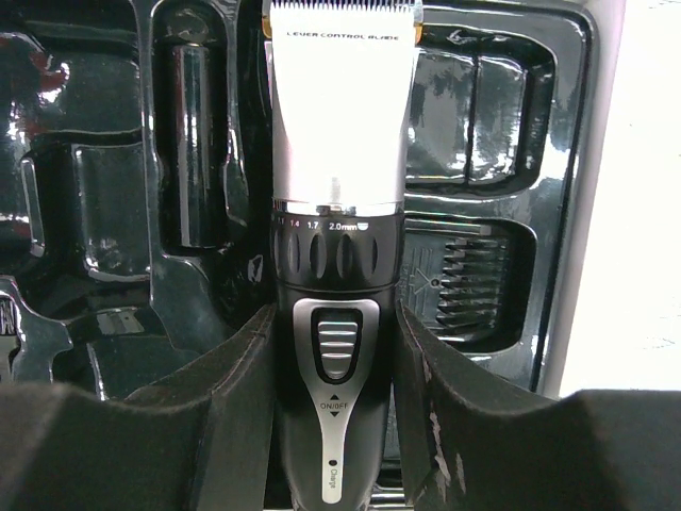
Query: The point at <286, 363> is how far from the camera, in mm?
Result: 91mm.
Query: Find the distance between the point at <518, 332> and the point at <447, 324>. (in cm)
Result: 2.7cm.
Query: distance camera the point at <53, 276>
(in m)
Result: 0.155m.
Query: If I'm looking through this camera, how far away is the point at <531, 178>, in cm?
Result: 14.9cm.
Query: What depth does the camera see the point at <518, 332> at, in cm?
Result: 16.0cm.
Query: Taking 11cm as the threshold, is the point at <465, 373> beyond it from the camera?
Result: No.
